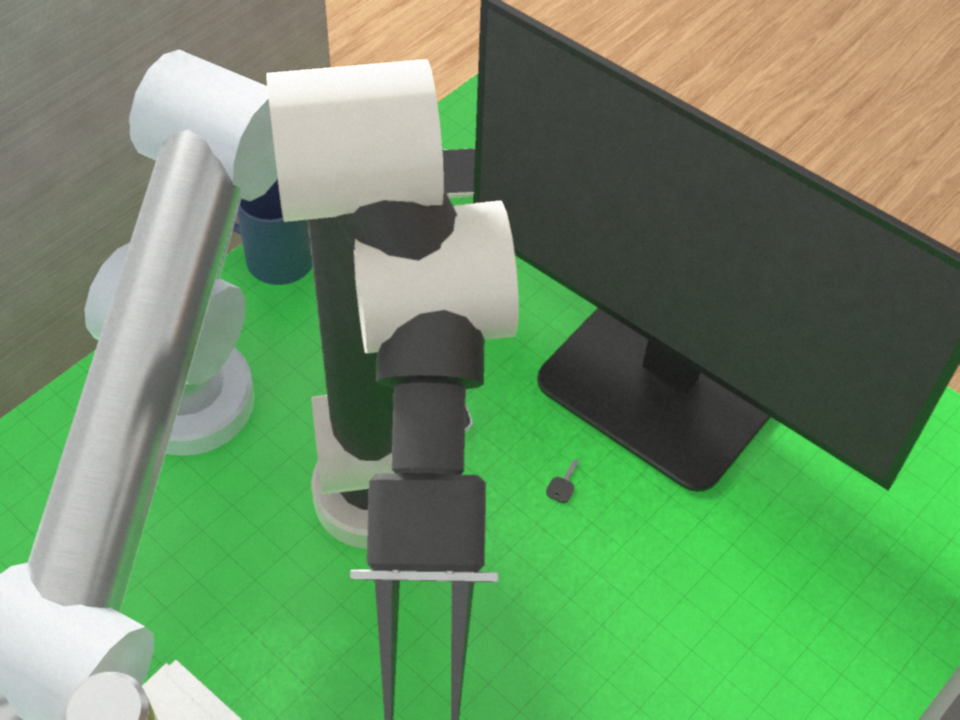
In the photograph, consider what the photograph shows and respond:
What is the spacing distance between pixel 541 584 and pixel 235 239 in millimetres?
941

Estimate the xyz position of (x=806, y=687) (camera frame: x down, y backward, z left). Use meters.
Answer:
(0.298, -1.227, -0.297)

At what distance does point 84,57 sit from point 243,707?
80.1 centimetres

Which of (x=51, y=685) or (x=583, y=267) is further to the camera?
(x=583, y=267)

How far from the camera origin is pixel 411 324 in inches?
33.09

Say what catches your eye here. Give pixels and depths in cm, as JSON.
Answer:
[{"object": "key", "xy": [562, 486], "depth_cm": 133.7}]

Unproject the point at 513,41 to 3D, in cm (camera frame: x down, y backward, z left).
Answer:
(-28.3, -119.7, -3.0)

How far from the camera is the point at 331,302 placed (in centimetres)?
95.3

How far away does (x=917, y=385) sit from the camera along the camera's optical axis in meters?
1.15

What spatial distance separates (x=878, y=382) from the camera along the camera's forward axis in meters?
1.18

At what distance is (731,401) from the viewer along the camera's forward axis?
1394 millimetres

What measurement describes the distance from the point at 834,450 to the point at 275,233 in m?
0.61

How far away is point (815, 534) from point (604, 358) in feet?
0.92

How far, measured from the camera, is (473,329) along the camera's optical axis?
2.797 feet

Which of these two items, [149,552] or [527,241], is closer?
[149,552]

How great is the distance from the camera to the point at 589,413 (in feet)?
4.53

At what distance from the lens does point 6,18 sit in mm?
1454
